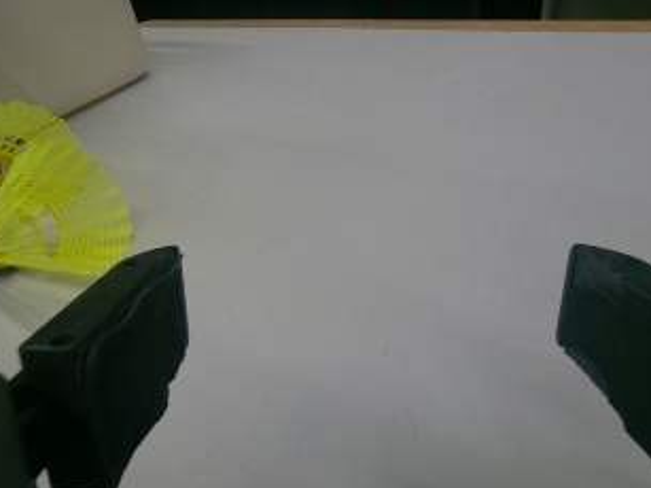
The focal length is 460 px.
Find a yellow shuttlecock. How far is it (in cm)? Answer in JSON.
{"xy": [54, 225], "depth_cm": 21.8}
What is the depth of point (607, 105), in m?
0.280
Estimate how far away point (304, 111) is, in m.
0.330
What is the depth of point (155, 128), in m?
0.343
